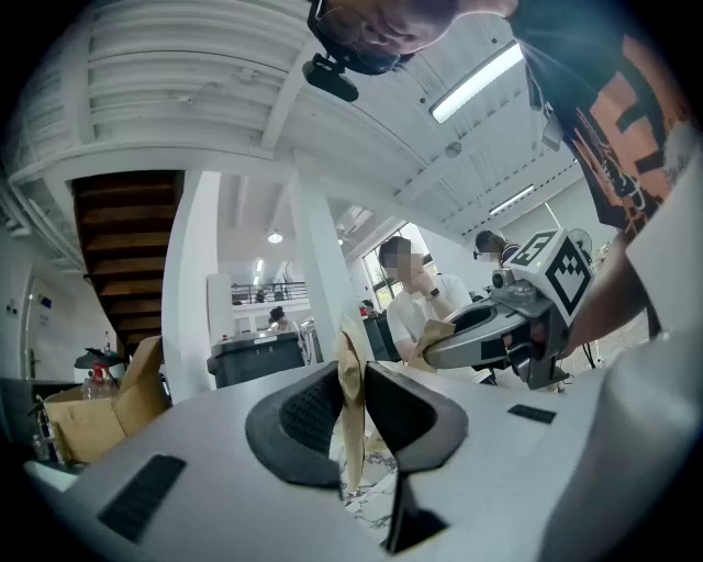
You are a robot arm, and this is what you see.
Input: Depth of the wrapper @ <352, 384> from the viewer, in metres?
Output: The wrapper @ <352, 384> sits about 0.092 metres away.
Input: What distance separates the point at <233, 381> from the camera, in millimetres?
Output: Maybe 672 millimetres.
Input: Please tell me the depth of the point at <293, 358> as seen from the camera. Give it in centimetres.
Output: About 96.4 centimetres.
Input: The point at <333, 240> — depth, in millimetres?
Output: 1114 millimetres or so.
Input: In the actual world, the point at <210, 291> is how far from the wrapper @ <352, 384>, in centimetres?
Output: Looks like 205.2 centimetres.
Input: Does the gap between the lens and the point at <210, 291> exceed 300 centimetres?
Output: No.
